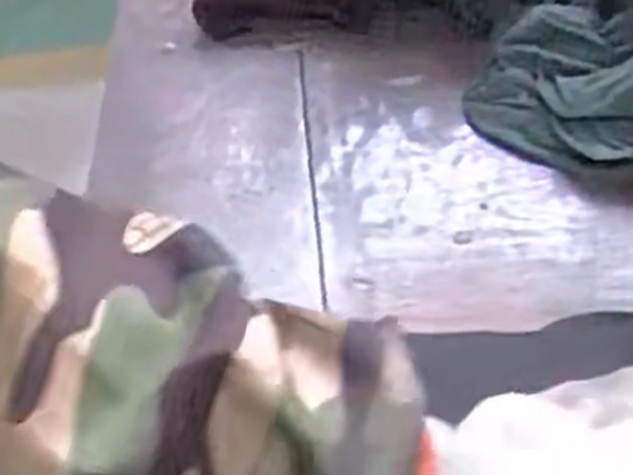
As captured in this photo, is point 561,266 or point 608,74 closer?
point 561,266

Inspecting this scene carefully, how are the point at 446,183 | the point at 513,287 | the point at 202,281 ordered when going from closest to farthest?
1. the point at 202,281
2. the point at 513,287
3. the point at 446,183

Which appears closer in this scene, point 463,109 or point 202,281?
point 202,281

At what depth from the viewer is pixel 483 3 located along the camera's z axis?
1.824 feet

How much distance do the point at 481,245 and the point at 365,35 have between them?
176mm

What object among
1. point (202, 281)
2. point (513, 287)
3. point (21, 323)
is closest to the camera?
point (21, 323)

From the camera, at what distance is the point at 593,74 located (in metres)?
0.47

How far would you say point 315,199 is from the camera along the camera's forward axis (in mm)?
463

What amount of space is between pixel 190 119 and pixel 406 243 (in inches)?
6.09

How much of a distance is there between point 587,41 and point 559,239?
11.8 centimetres

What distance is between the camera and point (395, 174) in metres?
0.47

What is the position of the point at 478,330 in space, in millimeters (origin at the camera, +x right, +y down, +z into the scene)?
(66, 38, 407)

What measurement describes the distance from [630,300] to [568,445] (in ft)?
0.41

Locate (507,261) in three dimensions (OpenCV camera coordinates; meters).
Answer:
(0.082, 0.011, 0.427)

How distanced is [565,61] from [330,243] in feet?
0.51

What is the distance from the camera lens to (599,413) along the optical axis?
31.0cm

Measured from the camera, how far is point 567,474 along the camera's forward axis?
0.29 meters

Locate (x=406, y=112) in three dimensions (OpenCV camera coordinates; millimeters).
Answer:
(46, -64, 509)

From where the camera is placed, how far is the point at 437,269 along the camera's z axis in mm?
429

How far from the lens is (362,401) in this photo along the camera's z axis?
10.23 inches

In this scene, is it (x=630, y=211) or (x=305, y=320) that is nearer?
(x=305, y=320)

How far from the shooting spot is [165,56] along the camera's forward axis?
22.18 inches

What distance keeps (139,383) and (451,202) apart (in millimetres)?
237
